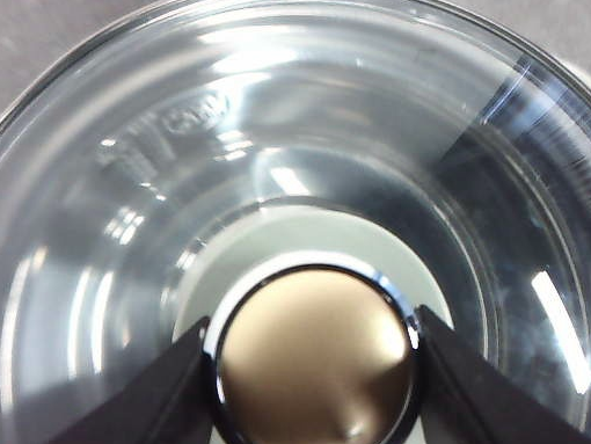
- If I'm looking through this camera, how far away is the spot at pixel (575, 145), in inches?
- Around 7.3 inches.
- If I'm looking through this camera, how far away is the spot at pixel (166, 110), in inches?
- Around 8.0 inches.
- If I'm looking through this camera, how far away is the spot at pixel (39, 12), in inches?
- Around 13.5 inches.
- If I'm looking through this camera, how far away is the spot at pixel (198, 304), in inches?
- Around 5.4 inches.
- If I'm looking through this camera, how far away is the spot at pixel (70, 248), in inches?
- Around 8.3 inches.
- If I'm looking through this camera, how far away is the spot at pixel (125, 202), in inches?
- Around 8.7 inches.
